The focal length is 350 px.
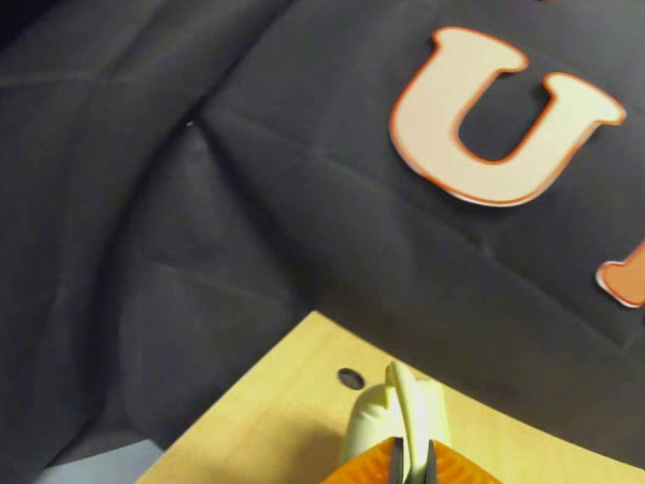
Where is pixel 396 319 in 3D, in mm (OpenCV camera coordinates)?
(138, 169, 622)

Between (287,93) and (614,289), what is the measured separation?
0.70 m

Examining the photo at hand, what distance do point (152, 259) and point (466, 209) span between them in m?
0.61

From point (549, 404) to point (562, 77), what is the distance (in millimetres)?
735

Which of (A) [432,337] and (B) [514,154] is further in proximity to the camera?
(A) [432,337]

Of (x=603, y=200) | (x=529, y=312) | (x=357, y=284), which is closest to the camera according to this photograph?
(x=603, y=200)

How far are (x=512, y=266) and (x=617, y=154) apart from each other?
0.936 feet

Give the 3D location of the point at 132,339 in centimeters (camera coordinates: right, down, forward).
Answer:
(-45.1, 22.0, 66.6)

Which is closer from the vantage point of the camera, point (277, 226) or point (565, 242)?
point (565, 242)

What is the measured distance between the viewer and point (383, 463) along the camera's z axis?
0.10 meters

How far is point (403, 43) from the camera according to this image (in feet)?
1.52

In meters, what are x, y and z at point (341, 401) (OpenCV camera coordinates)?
(0.018, 0.285, 0.487)

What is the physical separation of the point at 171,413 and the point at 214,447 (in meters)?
0.50

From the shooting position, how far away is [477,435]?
1.626ft

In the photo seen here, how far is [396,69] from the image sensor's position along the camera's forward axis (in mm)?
481

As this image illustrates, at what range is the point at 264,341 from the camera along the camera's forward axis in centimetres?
73.9

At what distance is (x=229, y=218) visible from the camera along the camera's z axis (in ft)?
2.20

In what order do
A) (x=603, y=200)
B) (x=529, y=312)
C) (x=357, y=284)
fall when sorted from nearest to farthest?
(x=603, y=200) < (x=529, y=312) < (x=357, y=284)

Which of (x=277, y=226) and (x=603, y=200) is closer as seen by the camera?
(x=603, y=200)

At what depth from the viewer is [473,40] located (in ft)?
1.36

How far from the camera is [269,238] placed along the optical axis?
673 mm

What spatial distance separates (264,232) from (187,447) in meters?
0.46

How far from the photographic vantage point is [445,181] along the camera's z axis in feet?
1.64
